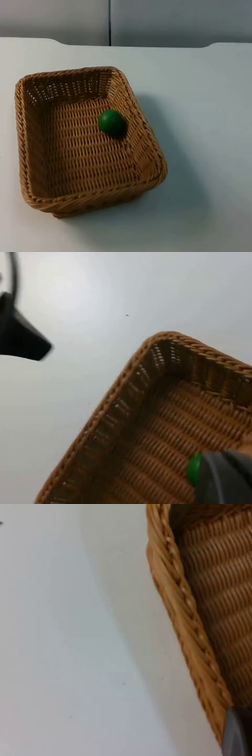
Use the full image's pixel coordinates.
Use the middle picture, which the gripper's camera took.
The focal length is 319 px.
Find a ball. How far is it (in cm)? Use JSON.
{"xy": [193, 468], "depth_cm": 38.6}
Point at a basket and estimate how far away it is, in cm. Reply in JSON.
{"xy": [105, 426], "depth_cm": 42.7}
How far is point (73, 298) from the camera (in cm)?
54.8
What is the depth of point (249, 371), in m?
0.366
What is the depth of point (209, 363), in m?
0.392
